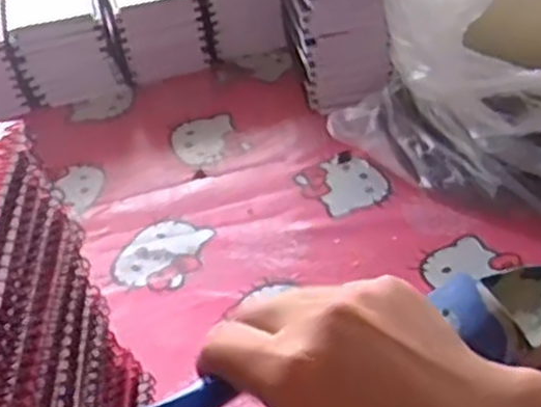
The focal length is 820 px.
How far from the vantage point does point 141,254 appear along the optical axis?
0.702 meters

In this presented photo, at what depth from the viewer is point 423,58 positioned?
68.7cm

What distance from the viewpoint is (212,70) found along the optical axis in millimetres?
917

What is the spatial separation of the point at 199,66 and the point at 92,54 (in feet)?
0.371

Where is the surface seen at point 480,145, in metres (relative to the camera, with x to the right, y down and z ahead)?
(0.176, -0.048, 0.679)

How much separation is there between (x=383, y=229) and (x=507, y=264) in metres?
0.109

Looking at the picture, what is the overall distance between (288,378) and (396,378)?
3.6cm

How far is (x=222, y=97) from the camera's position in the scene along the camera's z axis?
2.987 feet

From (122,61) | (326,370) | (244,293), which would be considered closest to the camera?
(326,370)

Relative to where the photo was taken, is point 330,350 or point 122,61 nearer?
point 330,350

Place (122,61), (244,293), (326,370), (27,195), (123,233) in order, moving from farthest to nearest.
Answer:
(122,61) → (123,233) → (244,293) → (27,195) → (326,370)

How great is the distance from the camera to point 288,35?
90.2cm

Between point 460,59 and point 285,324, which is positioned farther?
point 460,59

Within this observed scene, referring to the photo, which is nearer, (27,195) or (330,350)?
(330,350)

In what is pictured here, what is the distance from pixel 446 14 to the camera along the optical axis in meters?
0.701

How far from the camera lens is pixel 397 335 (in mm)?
286

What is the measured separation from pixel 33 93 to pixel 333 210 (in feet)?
1.179

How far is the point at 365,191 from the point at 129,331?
23.9cm

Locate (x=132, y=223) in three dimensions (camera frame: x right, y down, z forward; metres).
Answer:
(-0.120, 0.018, 0.733)

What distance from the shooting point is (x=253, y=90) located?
0.908m

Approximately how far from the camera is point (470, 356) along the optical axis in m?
0.292

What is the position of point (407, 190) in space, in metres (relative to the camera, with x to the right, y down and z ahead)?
(0.122, -0.011, 0.722)

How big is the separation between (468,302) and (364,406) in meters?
0.284
